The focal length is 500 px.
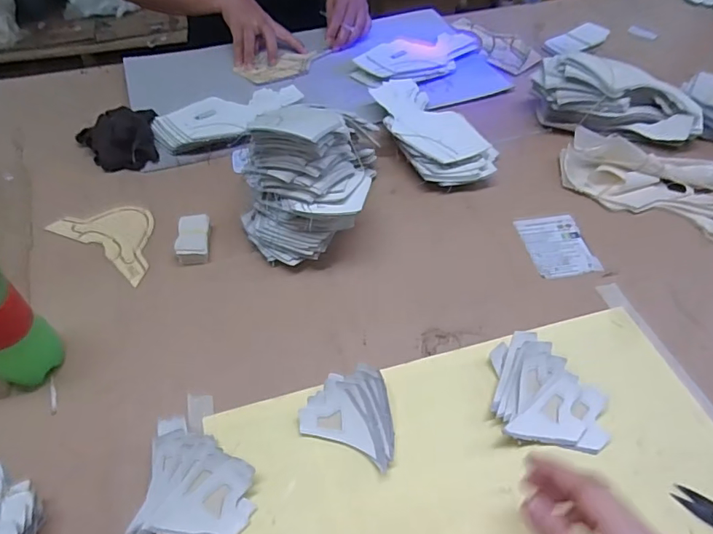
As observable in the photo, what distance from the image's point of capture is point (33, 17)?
6.150 ft

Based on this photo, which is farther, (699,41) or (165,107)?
(699,41)

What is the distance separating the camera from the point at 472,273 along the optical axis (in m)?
0.560

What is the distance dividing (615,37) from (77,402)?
1.040 m

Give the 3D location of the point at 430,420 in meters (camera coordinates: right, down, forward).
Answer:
(0.067, 0.140, 0.454)

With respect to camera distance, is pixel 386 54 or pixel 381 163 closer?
pixel 381 163

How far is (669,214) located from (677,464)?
12.15 inches

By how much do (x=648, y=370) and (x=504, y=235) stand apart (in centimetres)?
20.2

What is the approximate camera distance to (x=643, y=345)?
504 millimetres

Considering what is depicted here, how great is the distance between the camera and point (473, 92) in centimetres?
77.6

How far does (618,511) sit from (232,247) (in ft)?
1.426

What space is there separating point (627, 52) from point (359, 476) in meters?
0.897

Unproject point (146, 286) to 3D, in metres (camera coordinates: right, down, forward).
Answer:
(-0.232, 0.021, 0.536)

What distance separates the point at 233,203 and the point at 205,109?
175 mm

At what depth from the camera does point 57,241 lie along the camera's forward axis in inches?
22.28

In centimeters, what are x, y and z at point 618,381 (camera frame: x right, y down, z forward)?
(24.3, 10.7, 47.5)

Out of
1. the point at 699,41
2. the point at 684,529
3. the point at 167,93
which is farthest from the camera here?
the point at 699,41

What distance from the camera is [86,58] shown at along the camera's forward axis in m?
1.965

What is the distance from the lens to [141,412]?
45.5 cm

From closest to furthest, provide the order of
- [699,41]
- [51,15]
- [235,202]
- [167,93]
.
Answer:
[235,202], [167,93], [699,41], [51,15]

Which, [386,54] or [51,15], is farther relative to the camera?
[51,15]

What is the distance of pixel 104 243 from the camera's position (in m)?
0.568

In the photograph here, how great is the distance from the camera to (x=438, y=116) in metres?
0.682
